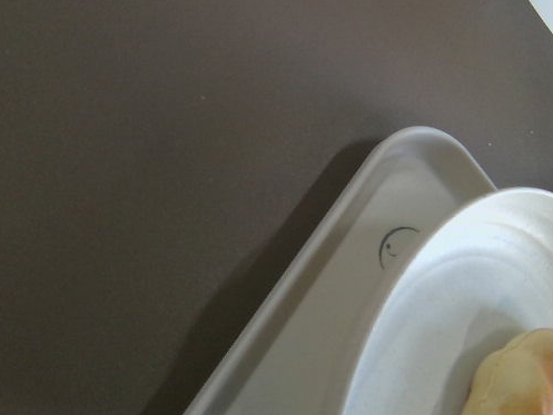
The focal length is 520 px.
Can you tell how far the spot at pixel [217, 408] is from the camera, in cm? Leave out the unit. 16.5
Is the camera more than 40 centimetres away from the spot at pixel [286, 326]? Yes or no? No.
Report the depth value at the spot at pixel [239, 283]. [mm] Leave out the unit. 178
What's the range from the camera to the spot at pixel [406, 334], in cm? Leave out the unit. 19.2
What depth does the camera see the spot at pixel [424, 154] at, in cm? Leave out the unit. 24.6
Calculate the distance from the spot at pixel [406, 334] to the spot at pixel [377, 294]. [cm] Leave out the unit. 2.0
